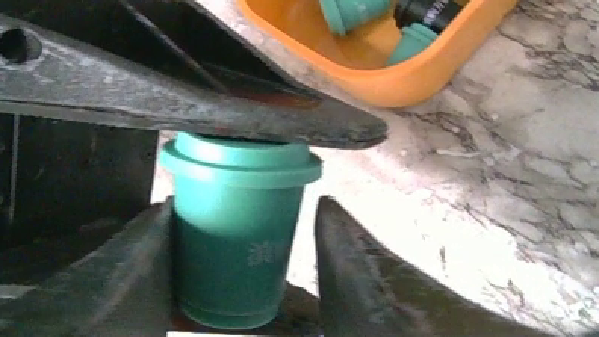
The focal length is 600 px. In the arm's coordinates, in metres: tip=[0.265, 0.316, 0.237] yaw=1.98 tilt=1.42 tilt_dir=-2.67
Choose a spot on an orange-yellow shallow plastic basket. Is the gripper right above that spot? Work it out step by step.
Orange-yellow shallow plastic basket: at (456, 67)
Going straight down, the gripper lands at: (231, 217)
Gap right in the image ≈ 0.054 m
Gap up in the image ≈ 0.163 m
Image right, in the arm's axes = (cos(yaw), sin(yaw)) = (cos(1.98), sin(1.98)) = (-0.398, 0.917)
Image up, in the arm's axes = (-sin(yaw), cos(yaw)) = (-0.917, -0.398)
Move = gap right × image right + gap up × image up = 0.054 × (-0.398, 0.917) + 0.163 × (-0.917, -0.398) = (-0.171, -0.015) m
Goal = tip + move = (0.265, 0.316) + (-0.171, -0.015) = (0.094, 0.301) m
Length of the move = √((-0.171)² + (-0.015)²) = 0.172 m
Lined up (within 0.02 m)? 0.172 ≥ 0.02, so no
